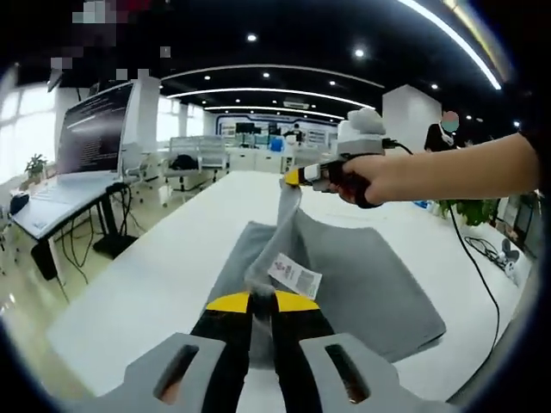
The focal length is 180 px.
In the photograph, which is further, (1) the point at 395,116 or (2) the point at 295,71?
(2) the point at 295,71

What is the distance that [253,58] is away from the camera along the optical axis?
2858 mm

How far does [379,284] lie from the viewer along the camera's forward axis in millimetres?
260

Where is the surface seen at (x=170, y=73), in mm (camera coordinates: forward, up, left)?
(3126, 3454, 2564)

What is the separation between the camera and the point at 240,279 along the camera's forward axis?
0.860 ft

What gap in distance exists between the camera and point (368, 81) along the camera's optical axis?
2.955 metres

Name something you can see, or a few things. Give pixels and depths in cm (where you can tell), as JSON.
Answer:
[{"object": "white table", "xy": [146, 284], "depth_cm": 21.3}, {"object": "grey towel", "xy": [362, 284], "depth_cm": 26.2}, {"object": "large monitor", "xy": [95, 129]}, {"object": "white care label", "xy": [294, 275]}]

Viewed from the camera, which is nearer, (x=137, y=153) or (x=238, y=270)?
(x=238, y=270)

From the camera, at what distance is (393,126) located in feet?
9.485

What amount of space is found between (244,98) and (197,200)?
572.0cm

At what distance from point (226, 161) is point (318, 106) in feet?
13.629

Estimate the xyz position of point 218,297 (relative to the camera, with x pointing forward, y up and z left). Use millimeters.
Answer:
(221, -119, 72)

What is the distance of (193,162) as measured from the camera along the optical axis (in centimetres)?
235.8

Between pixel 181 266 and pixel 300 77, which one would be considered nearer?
pixel 181 266

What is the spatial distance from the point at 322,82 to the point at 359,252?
196.08 inches

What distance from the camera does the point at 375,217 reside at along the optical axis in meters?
0.572

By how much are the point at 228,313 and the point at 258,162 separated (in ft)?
9.205

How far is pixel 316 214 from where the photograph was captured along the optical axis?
1.781 ft
